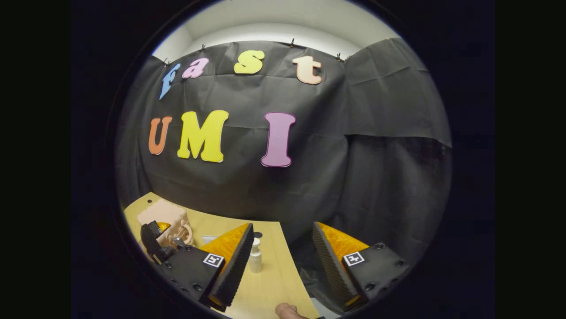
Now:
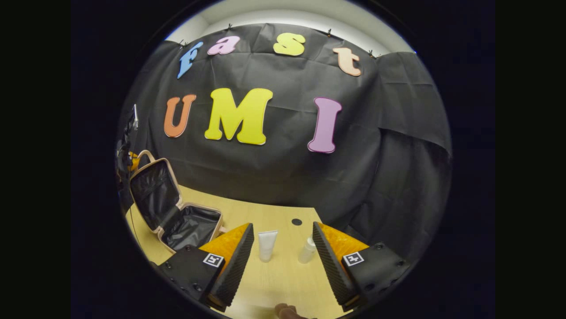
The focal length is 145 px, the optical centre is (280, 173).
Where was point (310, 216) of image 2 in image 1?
[273, 230]
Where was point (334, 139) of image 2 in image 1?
[289, 152]
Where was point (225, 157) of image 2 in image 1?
[193, 173]
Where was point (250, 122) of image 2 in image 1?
[210, 142]
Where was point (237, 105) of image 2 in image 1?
[200, 127]
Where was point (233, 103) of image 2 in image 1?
[197, 125]
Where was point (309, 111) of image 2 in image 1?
[261, 127]
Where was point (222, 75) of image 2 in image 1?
[190, 99]
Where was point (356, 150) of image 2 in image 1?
[318, 161]
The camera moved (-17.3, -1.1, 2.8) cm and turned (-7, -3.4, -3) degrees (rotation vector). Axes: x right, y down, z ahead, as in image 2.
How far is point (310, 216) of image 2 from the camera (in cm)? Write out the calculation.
Match in image 1: (273, 230)
Lens distortion: too large to triangulate
Depth: about 75.2 cm
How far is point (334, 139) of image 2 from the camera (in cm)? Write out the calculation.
Match in image 1: (289, 152)
Lens distortion: too large to triangulate
Depth: about 70.2 cm
